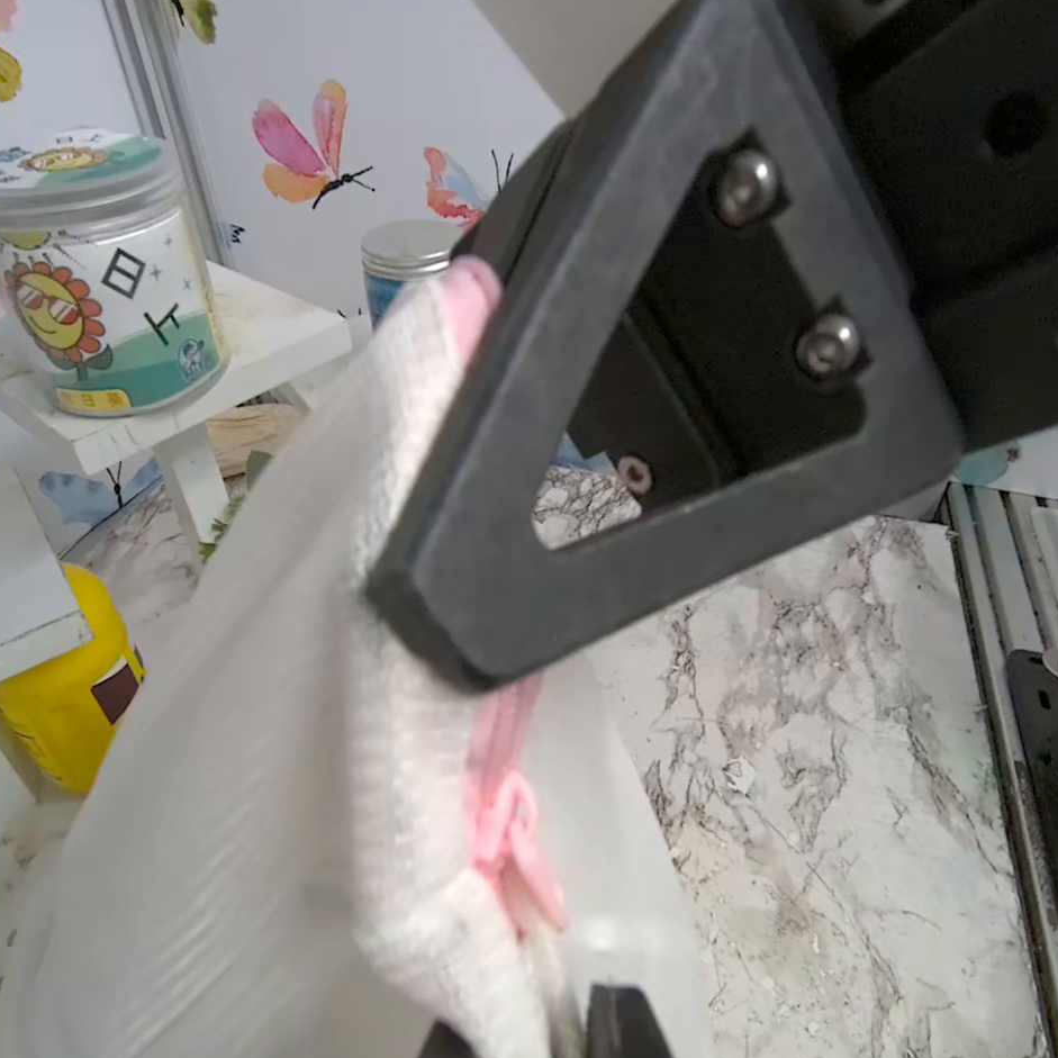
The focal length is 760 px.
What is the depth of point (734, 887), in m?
0.425
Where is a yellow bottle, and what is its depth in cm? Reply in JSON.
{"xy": [61, 706], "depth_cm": 40.0}
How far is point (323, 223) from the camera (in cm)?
70.3
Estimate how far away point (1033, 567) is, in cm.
62.7
